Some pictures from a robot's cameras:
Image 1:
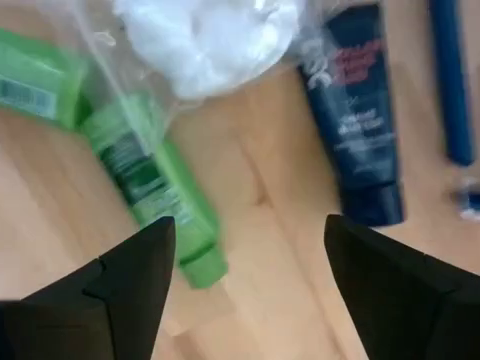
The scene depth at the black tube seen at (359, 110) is 150 mm.
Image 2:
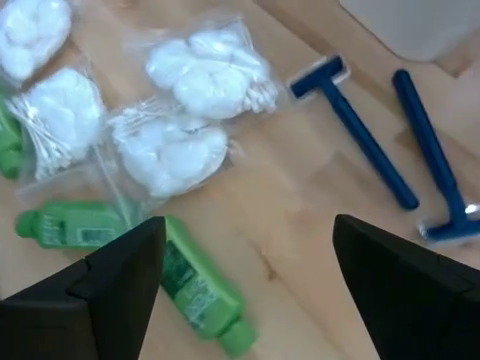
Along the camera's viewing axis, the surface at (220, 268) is 229 mm out.
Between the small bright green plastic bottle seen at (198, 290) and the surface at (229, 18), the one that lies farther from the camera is the surface at (229, 18).
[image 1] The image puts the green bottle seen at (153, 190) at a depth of 147 mm.
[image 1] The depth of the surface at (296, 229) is 176 mm.
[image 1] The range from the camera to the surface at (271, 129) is 168 mm.
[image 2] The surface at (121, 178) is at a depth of 231 mm.
